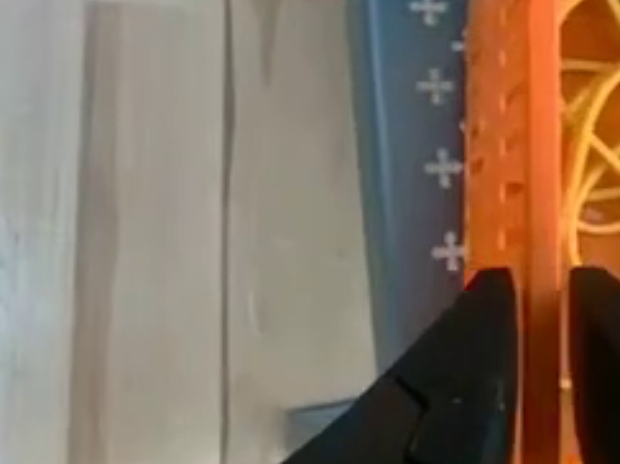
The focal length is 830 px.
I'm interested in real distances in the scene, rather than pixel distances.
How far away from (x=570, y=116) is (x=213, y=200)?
0.521 feet

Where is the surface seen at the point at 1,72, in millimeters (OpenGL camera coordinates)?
(-94, 50, -279)

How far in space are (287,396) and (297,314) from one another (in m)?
0.03

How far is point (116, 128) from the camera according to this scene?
0.28m

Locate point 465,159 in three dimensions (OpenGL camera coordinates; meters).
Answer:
(0.030, 0.014, -0.158)

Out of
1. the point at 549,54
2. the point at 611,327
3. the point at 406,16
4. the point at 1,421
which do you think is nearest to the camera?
the point at 611,327

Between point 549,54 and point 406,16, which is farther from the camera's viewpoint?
point 406,16

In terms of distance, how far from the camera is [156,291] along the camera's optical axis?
0.28 m

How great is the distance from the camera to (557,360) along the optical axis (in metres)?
0.10

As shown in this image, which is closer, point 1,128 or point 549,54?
point 549,54

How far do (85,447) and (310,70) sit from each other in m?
0.14

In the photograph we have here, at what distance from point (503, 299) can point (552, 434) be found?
0.02 meters

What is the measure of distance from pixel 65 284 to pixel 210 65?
84 millimetres

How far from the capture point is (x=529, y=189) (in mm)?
104

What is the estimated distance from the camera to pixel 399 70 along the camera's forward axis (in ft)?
0.52

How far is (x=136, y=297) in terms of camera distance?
28.1 cm

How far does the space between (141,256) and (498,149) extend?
0.575 ft

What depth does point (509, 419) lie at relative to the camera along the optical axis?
7.6 centimetres

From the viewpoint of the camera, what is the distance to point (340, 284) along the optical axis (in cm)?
29.4

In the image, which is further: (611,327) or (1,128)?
(1,128)

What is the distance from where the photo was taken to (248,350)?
0.29 meters

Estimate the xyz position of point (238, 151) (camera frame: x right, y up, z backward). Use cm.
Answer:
(-2.3, 2.7, -29.1)

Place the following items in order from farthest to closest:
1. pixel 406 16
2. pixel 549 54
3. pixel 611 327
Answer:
pixel 406 16
pixel 549 54
pixel 611 327
